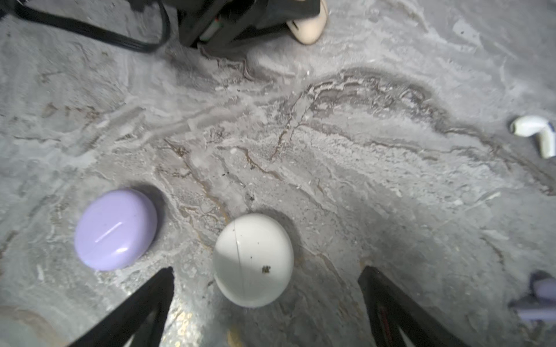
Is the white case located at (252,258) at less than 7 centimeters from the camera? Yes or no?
No
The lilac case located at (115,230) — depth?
12.1 centimeters
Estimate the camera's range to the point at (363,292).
9.6 centimeters
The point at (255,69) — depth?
18.8 centimeters
